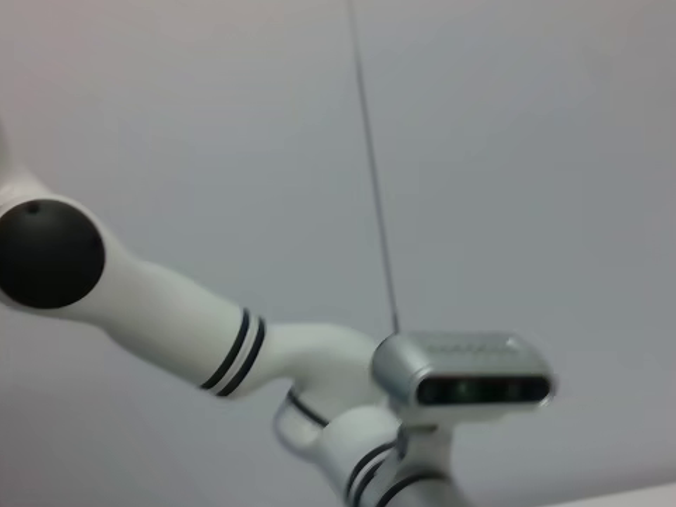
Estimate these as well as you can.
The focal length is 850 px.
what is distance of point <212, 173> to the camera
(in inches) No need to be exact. 34 in
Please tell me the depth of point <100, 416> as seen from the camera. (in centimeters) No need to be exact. 85 cm
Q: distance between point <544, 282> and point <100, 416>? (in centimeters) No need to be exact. 47 cm
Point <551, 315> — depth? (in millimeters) 881 mm
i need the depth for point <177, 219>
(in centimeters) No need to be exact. 86 cm
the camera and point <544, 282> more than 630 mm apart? Yes
